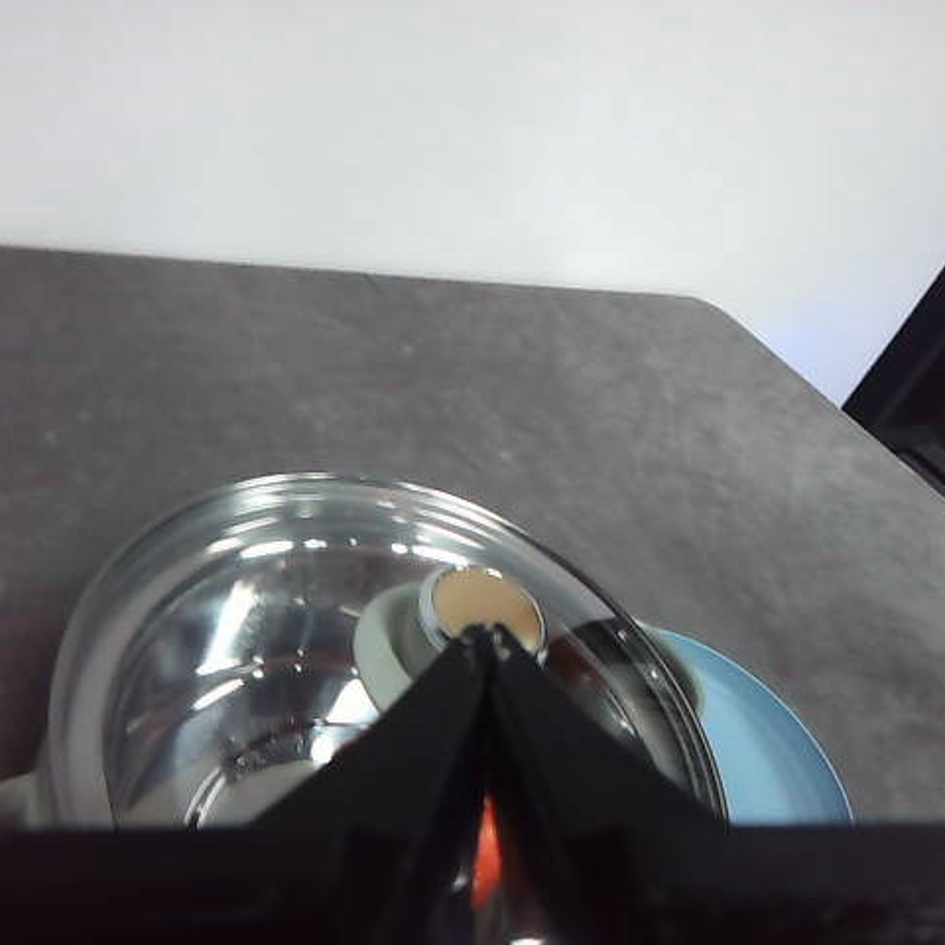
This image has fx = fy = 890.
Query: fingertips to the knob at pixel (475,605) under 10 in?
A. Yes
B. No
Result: A
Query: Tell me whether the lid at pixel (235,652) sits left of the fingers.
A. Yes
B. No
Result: A
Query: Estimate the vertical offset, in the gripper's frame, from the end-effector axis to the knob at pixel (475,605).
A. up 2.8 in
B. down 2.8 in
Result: B
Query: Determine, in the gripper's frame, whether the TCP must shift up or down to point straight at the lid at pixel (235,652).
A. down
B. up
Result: A
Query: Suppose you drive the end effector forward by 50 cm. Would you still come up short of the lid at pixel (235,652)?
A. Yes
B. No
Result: B
